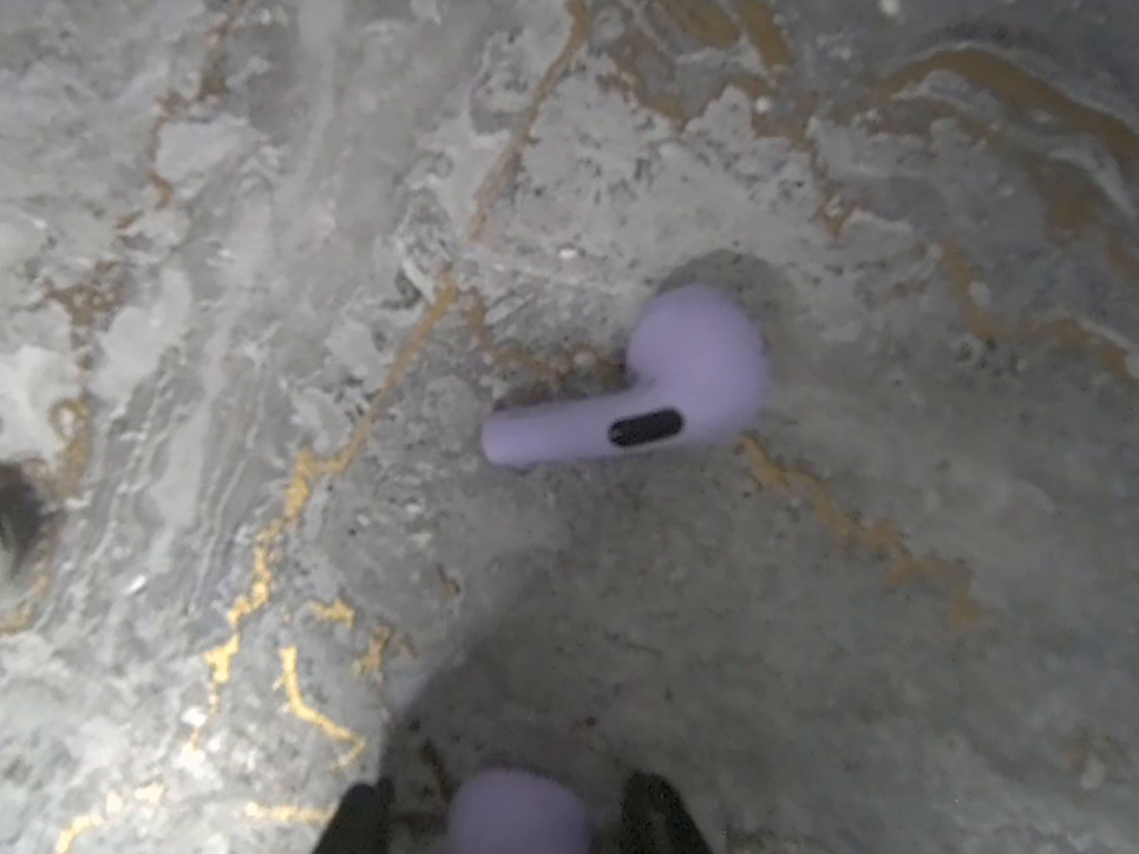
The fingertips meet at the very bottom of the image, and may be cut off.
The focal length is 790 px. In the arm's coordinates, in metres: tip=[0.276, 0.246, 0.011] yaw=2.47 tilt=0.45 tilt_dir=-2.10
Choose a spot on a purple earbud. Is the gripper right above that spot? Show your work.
Purple earbud: at (512, 847)
Spot straight below the gripper: (496, 828)
Error right in the image: about 0.002 m
Error up in the image: about 0.002 m
Image right, in the arm's axes = (cos(yaw), sin(yaw)) = (cos(2.47), sin(2.47)) = (-0.783, 0.622)
Image up, in the arm's axes = (-sin(yaw), cos(yaw)) = (-0.622, -0.783)
Move = error right * image right + error up * image up = 0.002 * (-0.783, 0.622) + 0.002 * (-0.622, -0.783) = (-0.003, 0.000) m
Target = tip + move = (0.276, 0.246) + (-0.003, 0.000) = (0.273, 0.246) m
Distance to move = sqrt((-0.003)^2 + 0.000^2) = 0.003 m
Lined up (within 0.02 m)? 0.003 < 0.02, so yes
